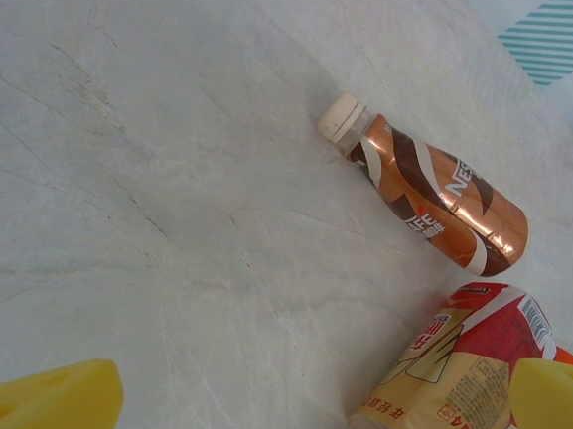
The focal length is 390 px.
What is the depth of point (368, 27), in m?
0.325
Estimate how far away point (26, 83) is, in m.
0.189
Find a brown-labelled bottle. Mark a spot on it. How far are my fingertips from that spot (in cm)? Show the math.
Where the fingertips would meet: pixel (315, 380), depth ≈ 9.3 cm
Brown-labelled bottle: pixel (429, 187), depth ≈ 25.0 cm
Forward = object depth − fingertip depth = 25.0 − 9.3 = 15.7 cm
Right of the fingertips ≈ 7.5 cm
Down from the fingertips ≈ -6.4 cm
Distance = √(forward² + right² + down²) = √(15.7² + 7.5² + (-6.4)²) = 18.5 cm
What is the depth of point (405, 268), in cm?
29.0
